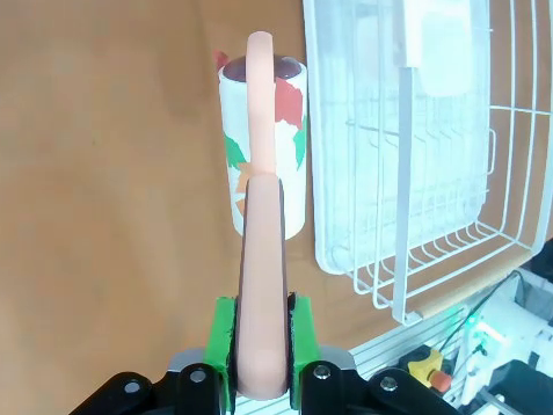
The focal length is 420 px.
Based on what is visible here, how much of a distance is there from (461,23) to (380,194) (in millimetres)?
233

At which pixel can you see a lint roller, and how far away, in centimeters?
(262, 152), 17.2 centimeters

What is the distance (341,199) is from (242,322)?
1.218 feet

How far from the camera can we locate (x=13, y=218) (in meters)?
0.318

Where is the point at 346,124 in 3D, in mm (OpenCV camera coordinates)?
(78, -92, 458)

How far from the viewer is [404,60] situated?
0.299 metres

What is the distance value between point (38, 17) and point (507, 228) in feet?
2.581

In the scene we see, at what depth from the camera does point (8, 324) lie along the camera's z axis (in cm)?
33.5

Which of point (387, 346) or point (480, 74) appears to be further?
point (387, 346)

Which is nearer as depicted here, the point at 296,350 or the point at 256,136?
the point at 296,350

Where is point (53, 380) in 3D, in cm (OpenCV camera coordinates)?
(-23.1, 18.2, 37.1)

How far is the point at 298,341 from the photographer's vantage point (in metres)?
0.121

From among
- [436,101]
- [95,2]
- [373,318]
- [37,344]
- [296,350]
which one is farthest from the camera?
[373,318]

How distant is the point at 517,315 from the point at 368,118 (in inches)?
27.86

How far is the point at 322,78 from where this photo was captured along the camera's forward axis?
1.398 feet

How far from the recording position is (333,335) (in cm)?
54.5

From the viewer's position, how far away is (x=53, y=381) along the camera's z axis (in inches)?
14.59

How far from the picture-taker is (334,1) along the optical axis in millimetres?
405
